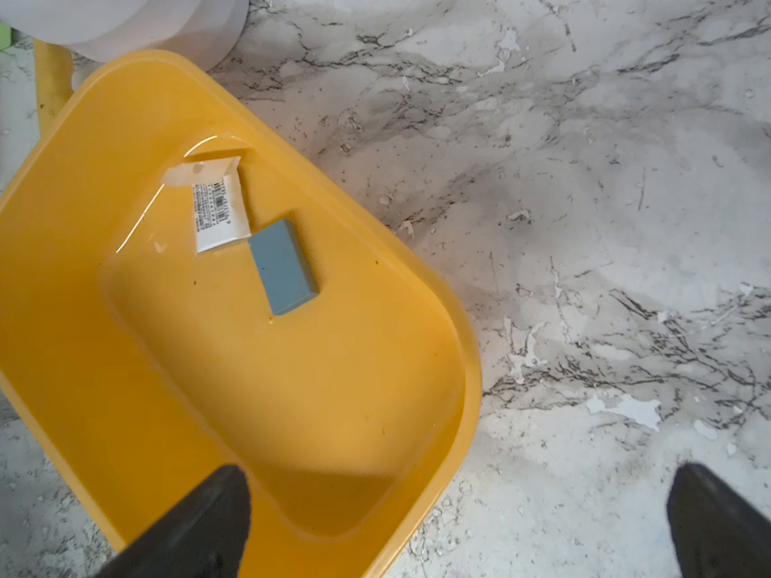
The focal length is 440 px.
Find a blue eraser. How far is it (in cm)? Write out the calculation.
Location: (284, 270)
Edge pixels: (267, 227), (297, 307)
Apparent size = sqrt((297 - 267)^2 + (307 - 227)^2) = 85 px
Actual size ≈ 4.6 cm
Distance from the camera = focal length * actual size / apparent size = 440 * 4.6 / 85 = 23.8 cm
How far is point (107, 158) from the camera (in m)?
0.24
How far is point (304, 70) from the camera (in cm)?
27.1
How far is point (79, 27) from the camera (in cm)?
21.0
